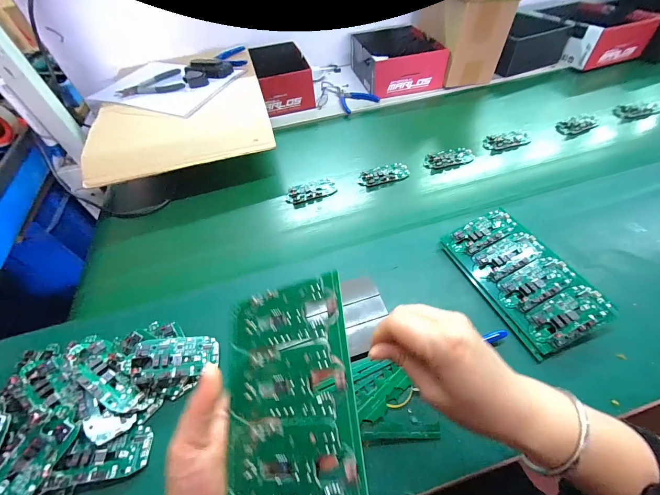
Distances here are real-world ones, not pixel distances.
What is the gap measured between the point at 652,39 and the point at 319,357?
43.77 inches

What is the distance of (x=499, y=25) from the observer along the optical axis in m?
0.644

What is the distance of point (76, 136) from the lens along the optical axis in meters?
0.614

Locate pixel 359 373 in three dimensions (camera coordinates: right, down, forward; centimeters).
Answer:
(3.4, 14.5, 33.6)

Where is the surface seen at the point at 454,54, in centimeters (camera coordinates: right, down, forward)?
(29.3, -45.4, 68.3)

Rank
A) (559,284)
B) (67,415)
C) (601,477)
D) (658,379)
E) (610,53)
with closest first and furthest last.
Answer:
1. (601,477)
2. (67,415)
3. (559,284)
4. (658,379)
5. (610,53)

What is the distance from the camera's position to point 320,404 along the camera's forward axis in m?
0.190

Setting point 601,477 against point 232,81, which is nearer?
point 601,477

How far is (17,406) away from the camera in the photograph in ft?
1.010

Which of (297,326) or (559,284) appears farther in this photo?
(559,284)

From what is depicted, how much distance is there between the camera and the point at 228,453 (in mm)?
214

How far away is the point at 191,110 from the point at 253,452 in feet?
1.958

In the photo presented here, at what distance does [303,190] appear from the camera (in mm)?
546

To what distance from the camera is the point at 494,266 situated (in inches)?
15.65

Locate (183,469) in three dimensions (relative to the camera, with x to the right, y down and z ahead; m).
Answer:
(-0.095, 0.145, 0.190)

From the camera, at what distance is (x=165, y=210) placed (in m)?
0.560

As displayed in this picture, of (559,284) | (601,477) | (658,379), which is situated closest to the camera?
(601,477)

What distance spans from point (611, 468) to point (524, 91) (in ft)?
2.681

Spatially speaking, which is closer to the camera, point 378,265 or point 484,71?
point 378,265

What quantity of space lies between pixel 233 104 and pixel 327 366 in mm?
564

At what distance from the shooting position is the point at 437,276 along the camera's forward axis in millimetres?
414

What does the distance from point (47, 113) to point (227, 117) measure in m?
0.348

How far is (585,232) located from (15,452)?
29.40 inches
